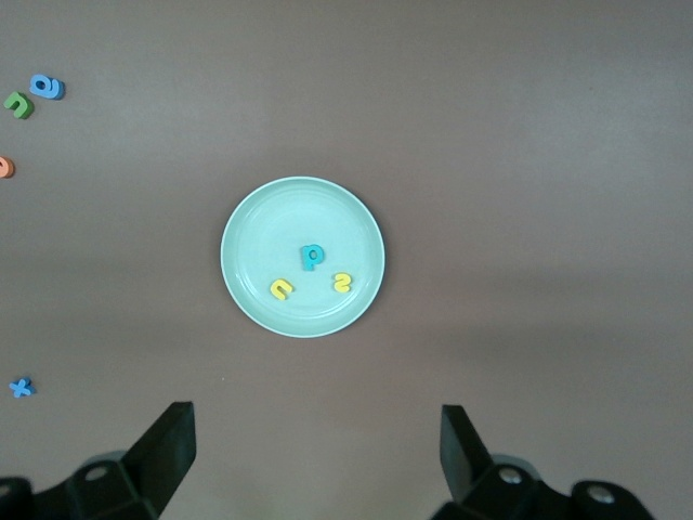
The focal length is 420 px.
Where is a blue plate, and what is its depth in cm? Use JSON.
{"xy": [292, 216], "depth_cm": 51.6}
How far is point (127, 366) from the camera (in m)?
0.568
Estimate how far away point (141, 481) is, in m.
0.113
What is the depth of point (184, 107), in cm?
50.0
